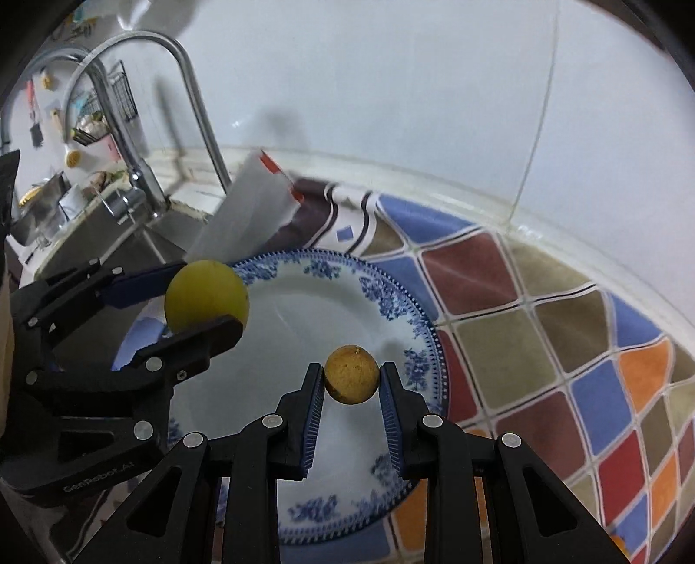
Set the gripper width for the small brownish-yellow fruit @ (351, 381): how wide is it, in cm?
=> ~2.4 centimetres.
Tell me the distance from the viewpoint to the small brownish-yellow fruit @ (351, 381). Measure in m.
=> ~0.109 metres.
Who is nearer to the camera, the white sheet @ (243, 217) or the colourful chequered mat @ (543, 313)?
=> The colourful chequered mat.
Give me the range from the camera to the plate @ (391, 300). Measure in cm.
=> ~18.9 centimetres.
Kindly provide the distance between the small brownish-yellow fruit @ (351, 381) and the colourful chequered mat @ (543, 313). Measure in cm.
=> ~17.3 centimetres.
